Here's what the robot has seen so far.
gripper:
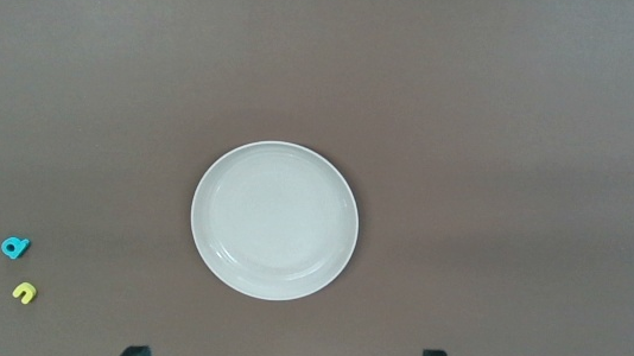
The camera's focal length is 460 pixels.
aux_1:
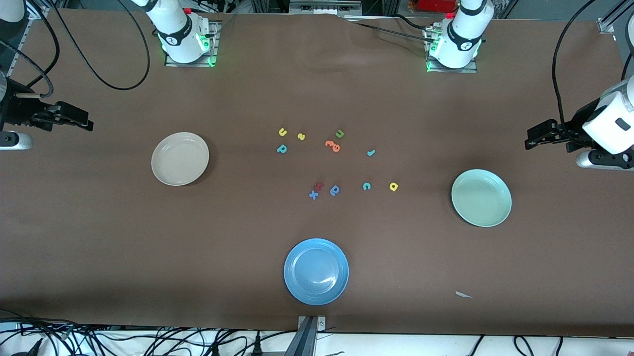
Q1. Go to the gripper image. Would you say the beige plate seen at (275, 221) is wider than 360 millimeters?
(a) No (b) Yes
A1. (a) No

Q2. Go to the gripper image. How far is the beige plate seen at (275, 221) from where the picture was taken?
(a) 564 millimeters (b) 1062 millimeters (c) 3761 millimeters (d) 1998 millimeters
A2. (a) 564 millimeters

